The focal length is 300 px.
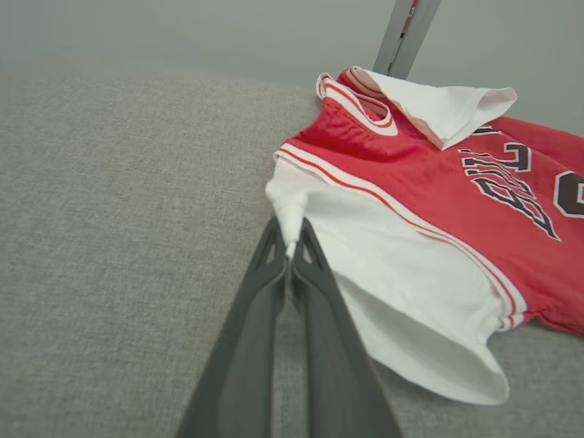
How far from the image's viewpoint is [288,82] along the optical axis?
0.612 meters

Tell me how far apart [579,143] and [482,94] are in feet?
0.322

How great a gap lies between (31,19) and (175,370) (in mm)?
740

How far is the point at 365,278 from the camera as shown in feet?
0.472

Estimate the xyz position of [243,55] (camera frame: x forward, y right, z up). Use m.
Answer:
(0.573, -0.097, 0.326)

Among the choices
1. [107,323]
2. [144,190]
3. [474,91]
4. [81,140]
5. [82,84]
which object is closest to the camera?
[107,323]

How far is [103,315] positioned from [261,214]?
3.72 inches

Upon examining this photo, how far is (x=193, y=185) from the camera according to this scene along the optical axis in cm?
18.5

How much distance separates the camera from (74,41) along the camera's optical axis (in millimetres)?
539

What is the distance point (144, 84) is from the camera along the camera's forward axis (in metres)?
0.273

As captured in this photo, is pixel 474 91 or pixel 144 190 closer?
pixel 144 190

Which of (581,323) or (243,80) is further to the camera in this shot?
(243,80)

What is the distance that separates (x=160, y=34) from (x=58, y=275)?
1.889 feet

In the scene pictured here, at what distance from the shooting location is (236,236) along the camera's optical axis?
16.4 centimetres

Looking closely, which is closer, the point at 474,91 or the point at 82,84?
the point at 82,84

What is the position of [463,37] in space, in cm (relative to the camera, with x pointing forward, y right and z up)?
(55.8, 33.0, 34.9)

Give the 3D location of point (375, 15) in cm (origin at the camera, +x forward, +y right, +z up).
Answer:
(53.1, 15.3, 37.4)

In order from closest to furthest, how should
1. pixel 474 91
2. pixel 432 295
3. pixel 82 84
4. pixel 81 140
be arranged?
pixel 432 295, pixel 81 140, pixel 82 84, pixel 474 91

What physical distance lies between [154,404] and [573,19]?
848 mm

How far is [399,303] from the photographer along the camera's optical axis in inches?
5.48

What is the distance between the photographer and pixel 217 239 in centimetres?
16.1

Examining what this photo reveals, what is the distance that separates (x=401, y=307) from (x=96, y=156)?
20.4 centimetres

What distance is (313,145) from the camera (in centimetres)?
22.2
